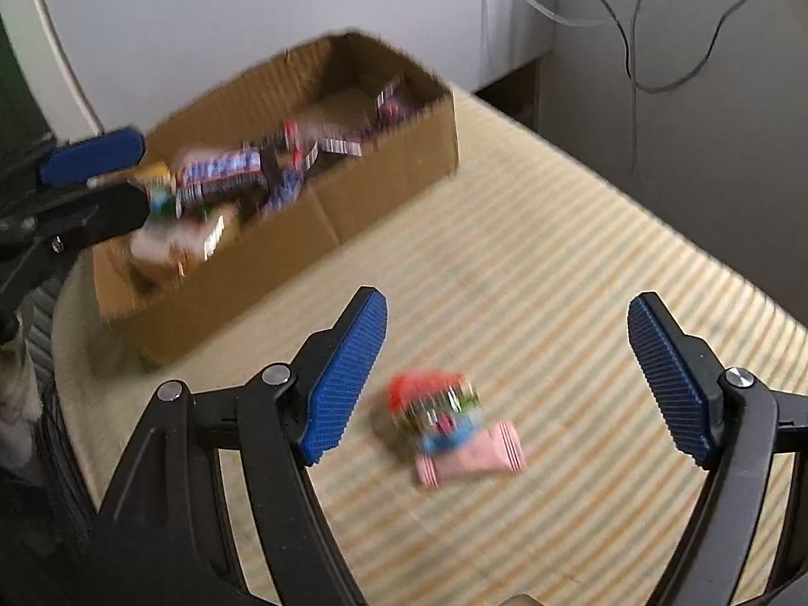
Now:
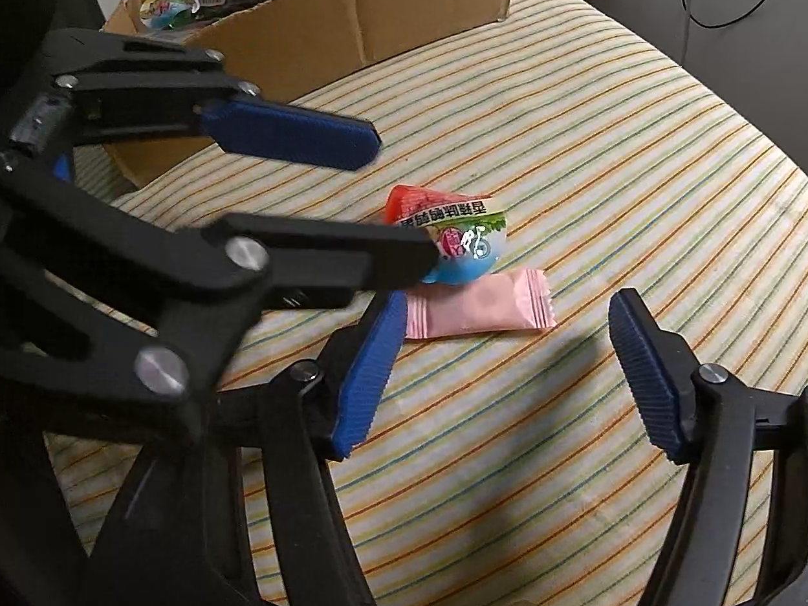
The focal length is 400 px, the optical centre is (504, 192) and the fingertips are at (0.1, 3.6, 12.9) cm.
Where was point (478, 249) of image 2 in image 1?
[462, 423]
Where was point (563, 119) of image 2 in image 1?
[518, 285]
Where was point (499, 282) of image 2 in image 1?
[482, 439]
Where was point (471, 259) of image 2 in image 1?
[458, 430]
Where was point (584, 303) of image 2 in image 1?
[547, 443]
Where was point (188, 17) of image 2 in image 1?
[173, 213]
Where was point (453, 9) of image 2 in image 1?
[408, 183]
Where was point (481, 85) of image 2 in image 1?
[445, 259]
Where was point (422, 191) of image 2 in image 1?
[412, 380]
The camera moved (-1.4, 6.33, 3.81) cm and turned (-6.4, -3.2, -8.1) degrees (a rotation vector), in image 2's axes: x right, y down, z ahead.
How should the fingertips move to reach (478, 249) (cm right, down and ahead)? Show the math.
Match in image 1: (462, 423)
Lens distortion: too large to triangulate
Depth by eye: about 12.8 cm
Right of the camera = (x - centre x) * depth / focal length = (478 - 504) * 12.8 / 400 = -0.8 cm
Down from the camera = (y - centre y) * depth / focal length = (249 - 192) * 12.8 / 400 = 1.8 cm
Offset = (right, down, depth) - fingertips = (-0.8, 1.8, 12.8) - (0.1, 3.6, 12.9) = (-0.9, -1.8, -0.1) cm
If I closed now, would that point be between the fingertips? maybe
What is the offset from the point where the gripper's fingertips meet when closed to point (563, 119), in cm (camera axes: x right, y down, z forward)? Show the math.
Match in image 1: (518, 285)
Lens distortion: small
With the camera's turn undone = (518, 285) rotated by (6.4, 3.2, 8.1) degrees = (530, 242)
Disparity in y = 242 - 119 = 123 px
Pixels from centre = 242 - 192 = 50 px
Depth = (focal length * move down - pixels from centre * move ahead) / disparity = (400 * 6.33 - 50 * 3.81) / 123 = (2532 - 190.5) / 123 = 2341.5 / 123 = 19.0 cm
Right of the camera: about 2.9 cm
Down from the camera: about -3.6 cm
Offset = (right, down, depth) - fingertips = (2.9, -3.6, 19.0) - (0.1, 3.6, 12.9) = (2.8, -7.2, 6.1) cm
If I closed now, would that point be between the fingertips? no
